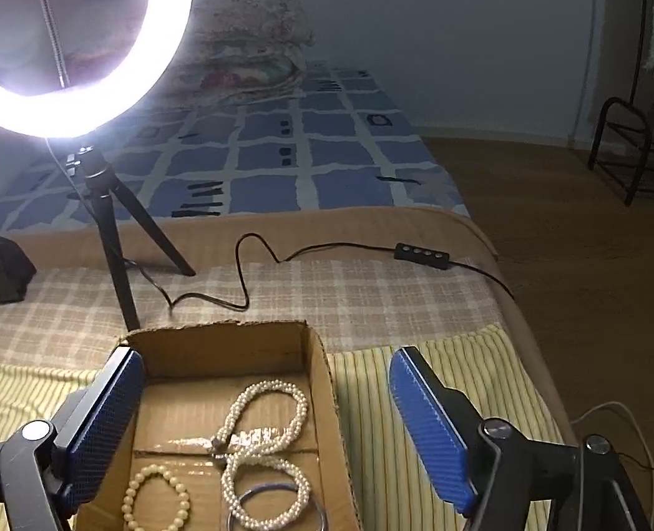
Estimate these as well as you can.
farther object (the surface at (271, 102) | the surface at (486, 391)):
The surface at (271, 102)
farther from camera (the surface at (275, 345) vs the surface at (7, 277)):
The surface at (7, 277)
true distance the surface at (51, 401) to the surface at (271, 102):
36.8 inches
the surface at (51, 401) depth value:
11.3 inches
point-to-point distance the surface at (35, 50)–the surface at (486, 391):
19.7 inches
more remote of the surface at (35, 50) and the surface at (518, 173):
The surface at (518, 173)
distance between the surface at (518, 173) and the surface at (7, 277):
63.7 inches
